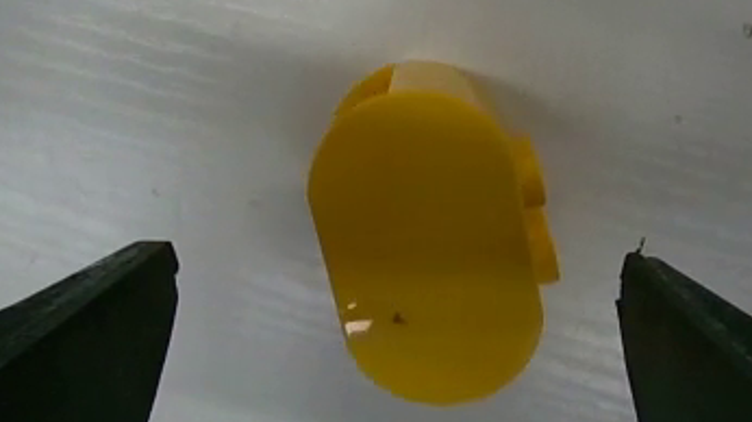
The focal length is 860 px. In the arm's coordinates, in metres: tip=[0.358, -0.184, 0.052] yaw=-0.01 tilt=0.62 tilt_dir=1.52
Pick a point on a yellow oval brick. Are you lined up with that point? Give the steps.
Yellow oval brick: pixel (427, 233)
Going straight down, the gripper lands at: (392, 251)
Offset right in the picture ≈ 0.006 m
Offset up in the picture ≈ 0.004 m
Picture right, in the arm's axes = (cos(yaw), sin(yaw)) = (cos(-0.01), sin(-0.01)) = (1.000, -0.010)
Picture up, in the arm's axes = (-sin(yaw), cos(yaw)) = (0.010, 1.000)
Move = offset right × picture right + offset up × picture up = 0.006 × (1.000, -0.010) + 0.004 × (0.010, 1.000) = (0.006, 0.004) m
Goal = tip + move = (0.358, -0.184) + (0.006, 0.004) = (0.364, -0.180) m
Distance to move = √(0.006² + 0.004²) = 0.007 m
Lined up (within 0.02 m)? 0.007 < 0.02, so yes
